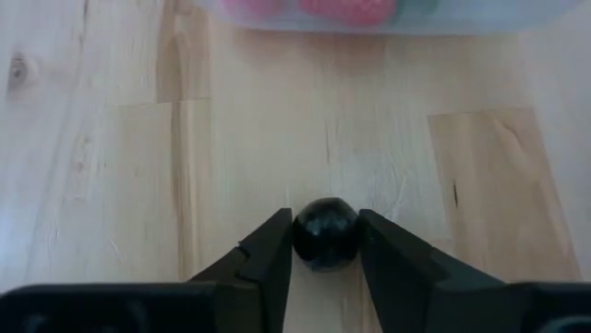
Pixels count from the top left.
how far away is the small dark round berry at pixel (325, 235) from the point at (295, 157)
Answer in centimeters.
3.5
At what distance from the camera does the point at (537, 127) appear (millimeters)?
120
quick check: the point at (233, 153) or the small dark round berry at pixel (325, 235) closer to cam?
small dark round berry at pixel (325, 235)
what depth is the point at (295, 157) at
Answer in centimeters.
11.9
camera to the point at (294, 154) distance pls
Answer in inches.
4.7
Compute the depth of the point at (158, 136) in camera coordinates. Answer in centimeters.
12.2
